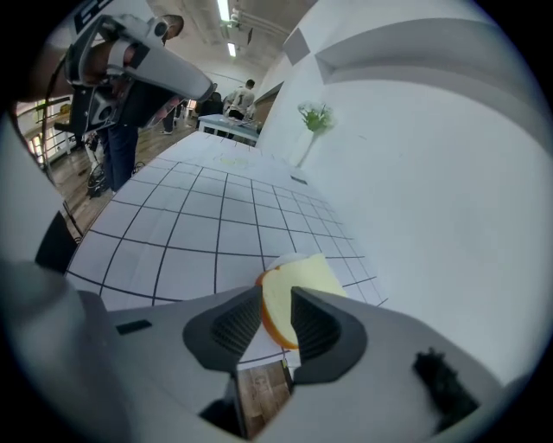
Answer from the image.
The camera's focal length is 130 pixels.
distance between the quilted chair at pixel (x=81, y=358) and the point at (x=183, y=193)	Quilted chair not found
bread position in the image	(x=299, y=282)
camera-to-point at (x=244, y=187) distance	12.7 inches
